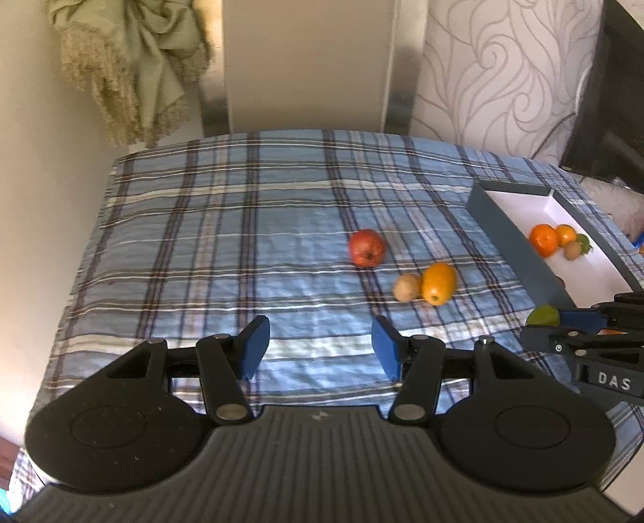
Along the viewing direction, how far away is pixel (133, 208) (mm)? 328 millimeters.
Along the viewing direction, how far away is pixel (304, 295) (mm)? 246 millimeters.
Along the viewing direction, how far away is pixel (100, 99) (mm)? 291 millimeters.
Along the viewing direction, how far away is pixel (130, 327) (mm)? 207 millimeters.
Along the viewing direction, how far away is pixel (575, 194) (mm)? 434 millimeters.
Along the viewing direction, how far away is pixel (326, 90) (mm)? 475 millimeters.
How far away does pixel (300, 206) sit from the point where this was shot (mm)? 335 millimeters.
distance from pixel (304, 295) to pixel (130, 327) (mm)? 152 millimeters.
